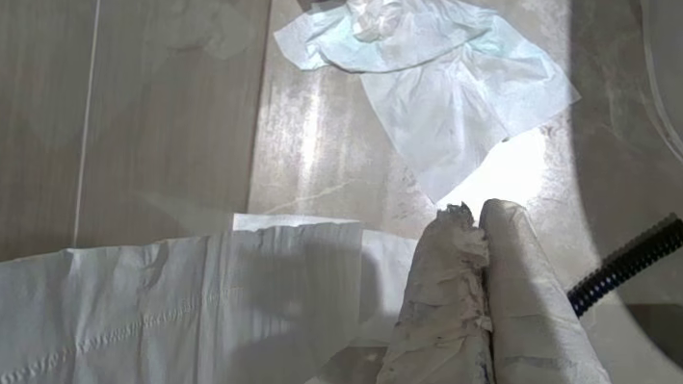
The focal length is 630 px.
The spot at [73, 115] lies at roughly 33.6 cm from the camera.
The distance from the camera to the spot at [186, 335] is 20.4 cm.
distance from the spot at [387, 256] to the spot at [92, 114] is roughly 31.3 cm
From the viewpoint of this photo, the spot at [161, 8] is 40.9 cm away.
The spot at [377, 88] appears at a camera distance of 60.0 cm.
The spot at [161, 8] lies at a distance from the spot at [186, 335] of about 26.5 cm.
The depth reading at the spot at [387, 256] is 59.1 cm.
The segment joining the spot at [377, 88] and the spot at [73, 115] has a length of 31.9 cm.
